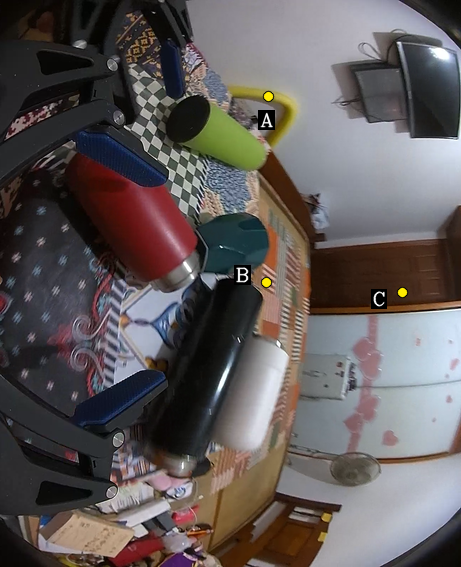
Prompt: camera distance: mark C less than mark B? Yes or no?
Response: No

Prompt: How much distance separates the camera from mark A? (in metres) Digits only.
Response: 0.92

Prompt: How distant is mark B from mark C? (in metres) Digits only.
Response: 2.28

